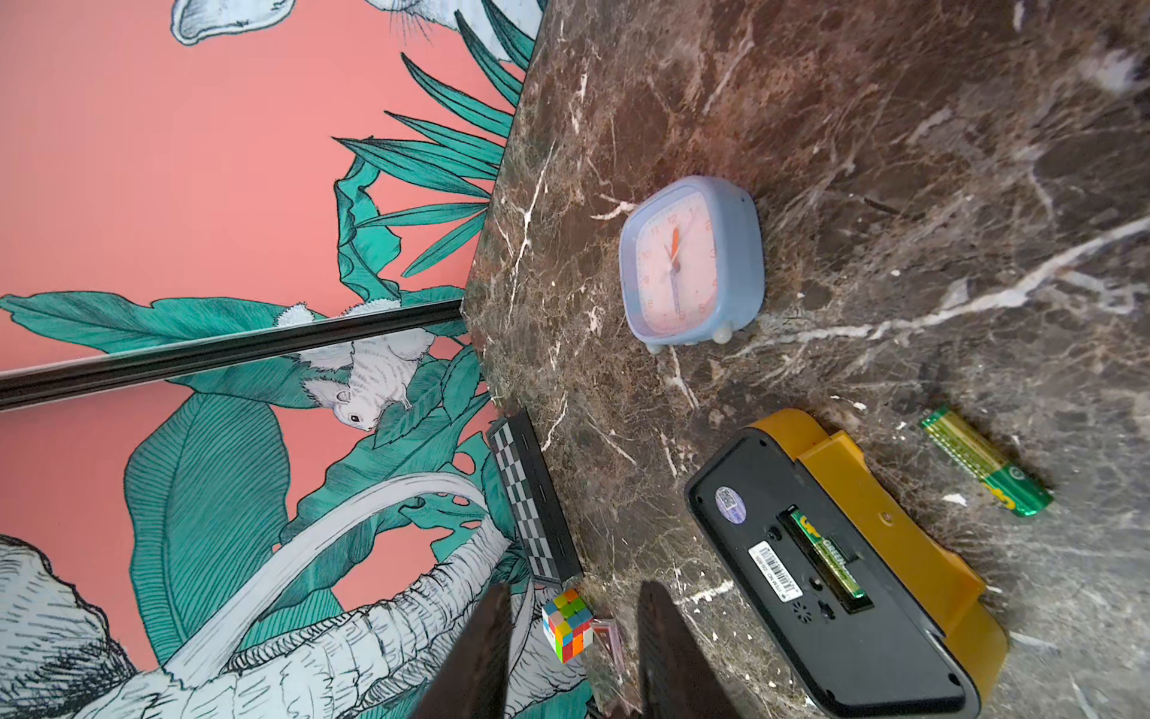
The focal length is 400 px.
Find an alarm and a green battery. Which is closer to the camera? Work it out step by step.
Alarm: pixel (692, 273), depth ≈ 25.1 cm
Green battery: pixel (1020, 492), depth ≈ 16.4 cm
Comparison: 16.4 < 25.1
Answer: green battery
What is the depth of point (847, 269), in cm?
21.0
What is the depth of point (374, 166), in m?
0.490
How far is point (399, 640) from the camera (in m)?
0.617
